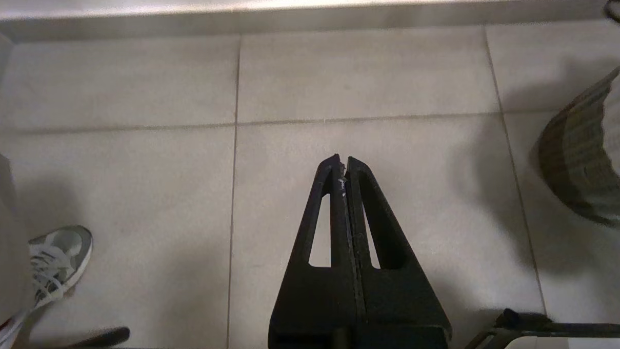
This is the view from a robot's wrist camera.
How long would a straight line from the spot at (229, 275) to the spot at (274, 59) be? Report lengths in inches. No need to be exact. 19 in
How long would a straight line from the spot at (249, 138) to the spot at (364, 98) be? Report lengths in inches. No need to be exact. 11 in
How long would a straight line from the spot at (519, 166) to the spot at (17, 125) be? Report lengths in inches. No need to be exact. 44 in
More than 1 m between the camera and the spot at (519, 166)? no
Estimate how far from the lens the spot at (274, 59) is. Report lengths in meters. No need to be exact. 0.79 m
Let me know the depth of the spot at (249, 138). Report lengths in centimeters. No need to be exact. 74 cm
